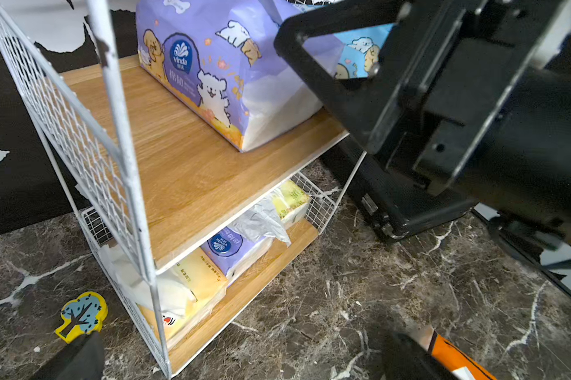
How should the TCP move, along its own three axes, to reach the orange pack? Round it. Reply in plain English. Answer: In the end effector's own frame, reaching the orange pack takes a move of 23cm to the right, 21cm down and 13cm forward.
